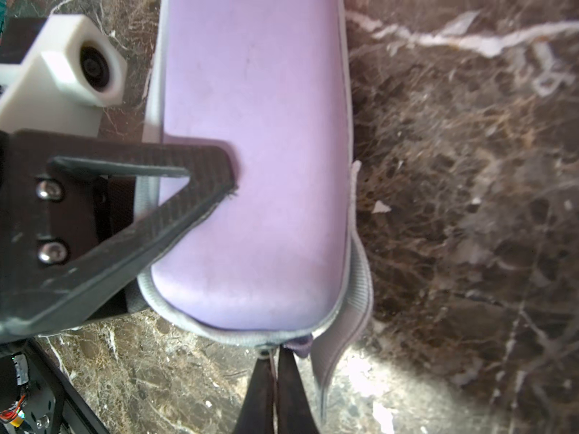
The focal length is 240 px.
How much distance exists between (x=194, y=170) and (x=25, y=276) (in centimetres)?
5.6

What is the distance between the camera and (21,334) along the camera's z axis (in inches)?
2.44

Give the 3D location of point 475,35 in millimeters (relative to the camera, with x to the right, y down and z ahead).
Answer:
(83, -76, 117)

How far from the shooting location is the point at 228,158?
83 millimetres

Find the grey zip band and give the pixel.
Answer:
[352,300]

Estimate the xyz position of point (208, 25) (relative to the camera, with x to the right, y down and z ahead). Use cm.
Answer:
(-3.1, -6.9, 9.3)

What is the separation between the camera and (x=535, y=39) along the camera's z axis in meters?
0.109

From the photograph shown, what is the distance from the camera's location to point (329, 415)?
13.6cm

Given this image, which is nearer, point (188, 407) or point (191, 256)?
point (191, 256)

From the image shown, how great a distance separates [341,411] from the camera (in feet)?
0.439

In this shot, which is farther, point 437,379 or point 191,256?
point 437,379

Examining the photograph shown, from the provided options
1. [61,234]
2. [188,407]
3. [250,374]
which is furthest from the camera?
[188,407]

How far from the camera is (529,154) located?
10.8cm

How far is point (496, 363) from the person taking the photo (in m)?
0.109

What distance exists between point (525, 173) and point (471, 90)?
4.0 centimetres

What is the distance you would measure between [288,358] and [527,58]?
148 mm

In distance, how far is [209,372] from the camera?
172 mm

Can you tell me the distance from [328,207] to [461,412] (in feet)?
0.362
